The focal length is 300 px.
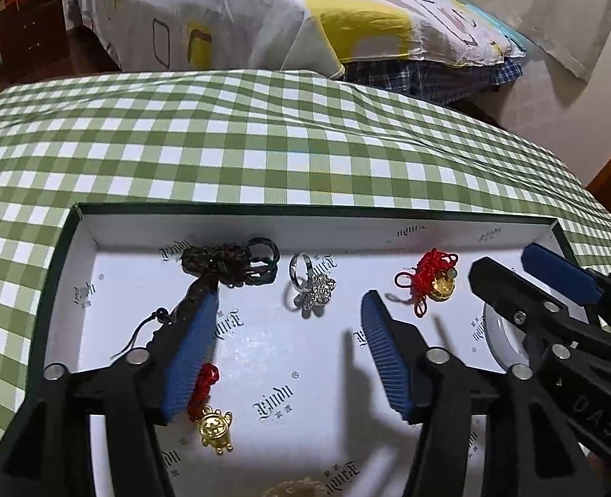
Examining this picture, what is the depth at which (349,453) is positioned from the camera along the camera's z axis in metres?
0.114

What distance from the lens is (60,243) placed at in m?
0.102

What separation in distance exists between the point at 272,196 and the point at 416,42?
16.63 inches

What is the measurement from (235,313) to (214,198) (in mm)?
74

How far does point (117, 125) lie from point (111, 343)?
162 millimetres

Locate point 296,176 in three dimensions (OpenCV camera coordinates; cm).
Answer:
(-0.6, -4.6, 19.2)

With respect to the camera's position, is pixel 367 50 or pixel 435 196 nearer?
pixel 435 196

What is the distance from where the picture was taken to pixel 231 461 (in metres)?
0.103

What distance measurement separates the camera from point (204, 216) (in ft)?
0.431

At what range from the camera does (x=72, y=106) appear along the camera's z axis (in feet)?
0.610

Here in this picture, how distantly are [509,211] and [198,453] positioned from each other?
0.924 feet

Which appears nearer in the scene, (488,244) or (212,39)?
(488,244)

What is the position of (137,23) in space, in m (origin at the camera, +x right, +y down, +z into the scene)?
(-0.422, -0.560, 0.518)

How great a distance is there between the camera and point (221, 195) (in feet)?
0.580

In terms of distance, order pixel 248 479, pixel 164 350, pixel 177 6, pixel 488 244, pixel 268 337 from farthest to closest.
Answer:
1. pixel 177 6
2. pixel 488 244
3. pixel 268 337
4. pixel 248 479
5. pixel 164 350

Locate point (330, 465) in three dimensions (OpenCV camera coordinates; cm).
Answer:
(1.2, 9.8, 11.0)

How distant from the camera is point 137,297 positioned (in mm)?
131

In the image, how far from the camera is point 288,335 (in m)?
0.139

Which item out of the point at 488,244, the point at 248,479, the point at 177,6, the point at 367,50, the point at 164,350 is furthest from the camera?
the point at 177,6

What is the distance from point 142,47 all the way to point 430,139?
721 mm

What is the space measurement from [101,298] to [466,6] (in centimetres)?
169.5

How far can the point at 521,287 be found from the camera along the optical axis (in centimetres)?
9.9

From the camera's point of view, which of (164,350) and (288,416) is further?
(288,416)
